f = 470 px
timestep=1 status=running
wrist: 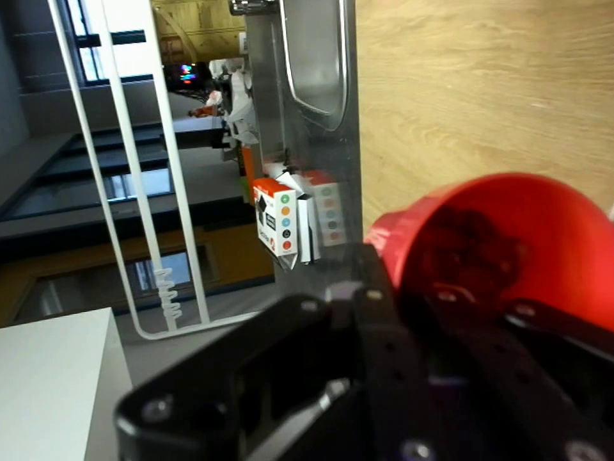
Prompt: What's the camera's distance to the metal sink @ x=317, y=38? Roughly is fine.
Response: 776 millimetres

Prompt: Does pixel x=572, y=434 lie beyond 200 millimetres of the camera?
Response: no

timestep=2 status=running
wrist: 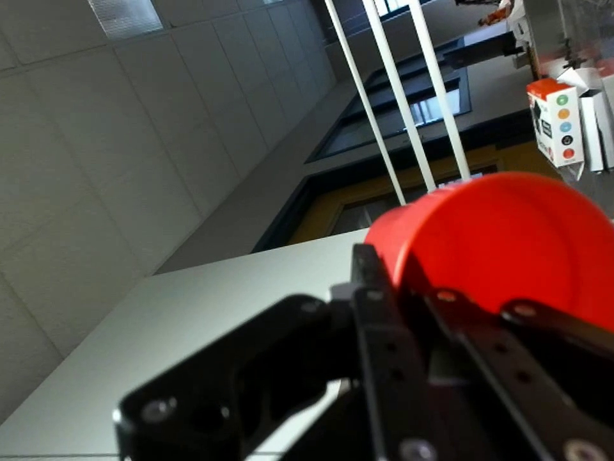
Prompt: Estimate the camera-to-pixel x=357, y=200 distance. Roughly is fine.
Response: 3616 millimetres

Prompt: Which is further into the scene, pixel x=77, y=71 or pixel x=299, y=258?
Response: pixel x=77, y=71

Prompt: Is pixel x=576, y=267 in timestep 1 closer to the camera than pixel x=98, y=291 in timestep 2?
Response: yes

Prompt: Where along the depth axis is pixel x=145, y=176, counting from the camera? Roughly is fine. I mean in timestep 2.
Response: 2463 millimetres

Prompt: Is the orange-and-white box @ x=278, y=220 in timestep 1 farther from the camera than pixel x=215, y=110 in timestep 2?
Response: no

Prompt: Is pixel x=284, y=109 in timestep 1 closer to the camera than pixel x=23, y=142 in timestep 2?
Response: yes

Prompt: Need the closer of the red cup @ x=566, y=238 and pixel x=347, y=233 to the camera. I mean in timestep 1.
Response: the red cup @ x=566, y=238

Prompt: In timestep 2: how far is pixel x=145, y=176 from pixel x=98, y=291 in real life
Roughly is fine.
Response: 677 millimetres

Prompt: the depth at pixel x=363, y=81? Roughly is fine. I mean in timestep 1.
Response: 642 millimetres

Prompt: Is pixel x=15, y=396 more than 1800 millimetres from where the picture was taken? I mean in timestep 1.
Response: no

